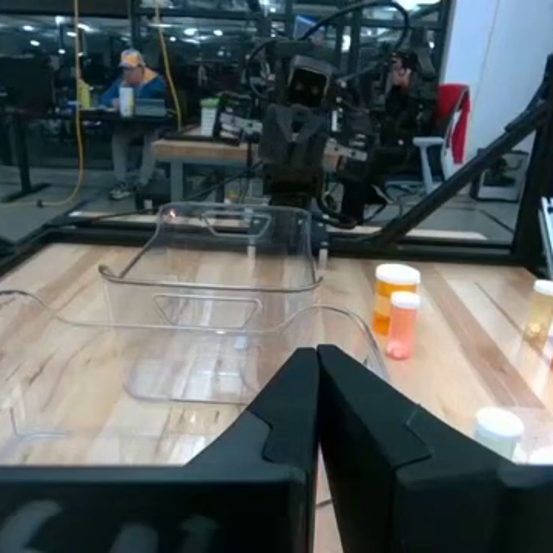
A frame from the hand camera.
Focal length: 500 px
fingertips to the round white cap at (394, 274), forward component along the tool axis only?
39.2 cm.
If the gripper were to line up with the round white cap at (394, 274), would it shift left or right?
Right.
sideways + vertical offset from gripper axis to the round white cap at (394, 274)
11.9 cm right / 11.4 cm down.
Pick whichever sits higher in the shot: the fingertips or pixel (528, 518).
The fingertips.
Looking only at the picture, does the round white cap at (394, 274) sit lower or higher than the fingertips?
Higher.
